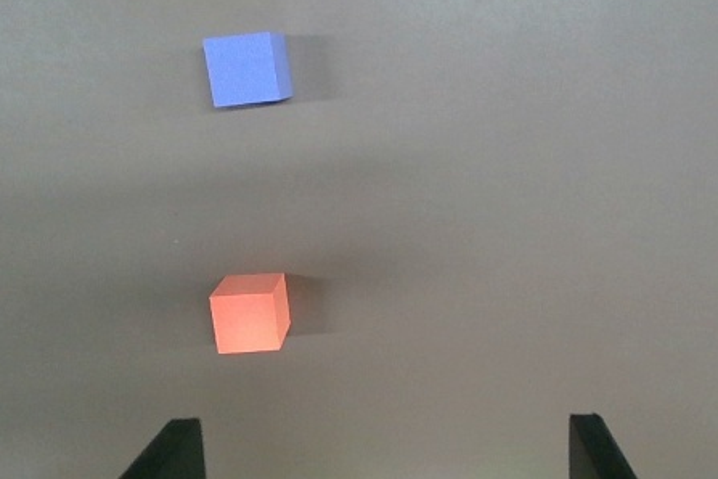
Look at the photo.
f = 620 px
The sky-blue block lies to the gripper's left.
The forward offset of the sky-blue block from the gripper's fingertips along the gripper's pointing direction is 400 mm.
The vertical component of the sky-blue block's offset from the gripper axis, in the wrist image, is 133 mm up.
